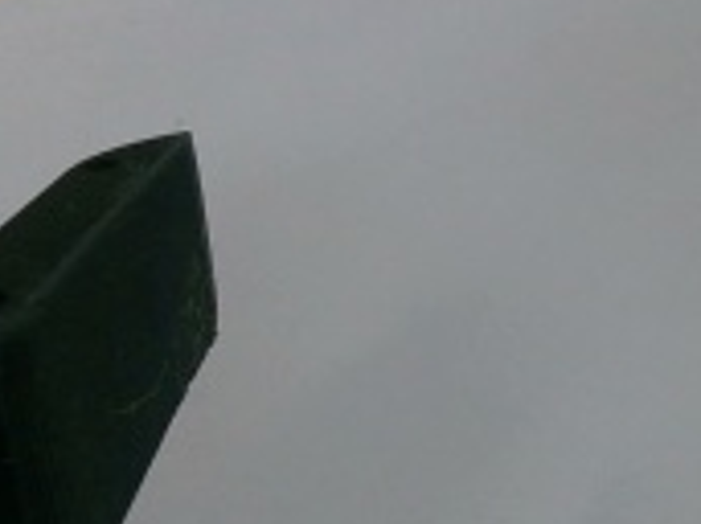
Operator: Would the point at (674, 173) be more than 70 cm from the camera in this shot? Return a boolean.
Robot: false
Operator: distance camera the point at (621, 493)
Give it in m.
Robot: approximately 0.223 m
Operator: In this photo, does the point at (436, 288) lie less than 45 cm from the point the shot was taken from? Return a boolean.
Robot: true
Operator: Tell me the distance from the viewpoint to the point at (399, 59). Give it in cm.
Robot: approximately 32.2 cm
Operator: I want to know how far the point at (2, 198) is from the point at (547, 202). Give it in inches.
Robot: approximately 6.5 in
